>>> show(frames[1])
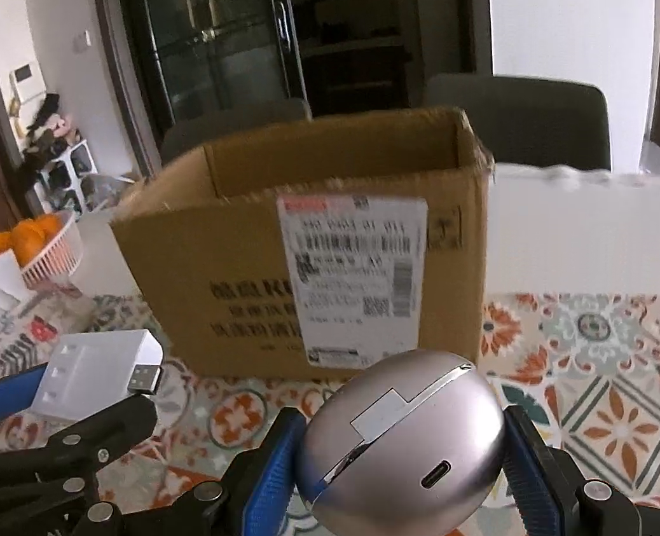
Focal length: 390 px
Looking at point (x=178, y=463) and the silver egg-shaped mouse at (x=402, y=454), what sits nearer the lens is the silver egg-shaped mouse at (x=402, y=454).
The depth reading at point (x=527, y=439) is 0.083 m.
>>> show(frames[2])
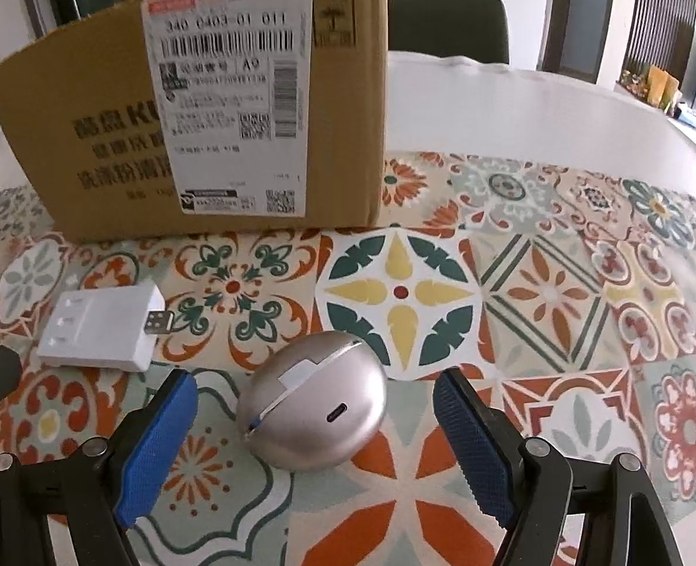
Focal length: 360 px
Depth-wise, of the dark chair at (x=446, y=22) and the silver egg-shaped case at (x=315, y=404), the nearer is the silver egg-shaped case.
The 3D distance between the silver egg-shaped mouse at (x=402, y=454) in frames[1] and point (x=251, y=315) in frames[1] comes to 0.180 m.
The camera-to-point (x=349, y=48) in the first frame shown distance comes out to 2.900 m.
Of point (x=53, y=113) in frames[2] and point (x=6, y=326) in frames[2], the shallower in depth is point (x=53, y=113) in frames[2].
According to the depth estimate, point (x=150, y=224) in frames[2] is 0.204 m from the camera.
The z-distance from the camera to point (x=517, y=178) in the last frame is 0.257 m.
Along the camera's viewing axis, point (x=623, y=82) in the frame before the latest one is 0.994 m out.
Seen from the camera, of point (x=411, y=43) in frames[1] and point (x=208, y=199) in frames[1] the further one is point (x=411, y=43) in frames[1].
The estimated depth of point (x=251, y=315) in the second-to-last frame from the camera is 0.252 m.
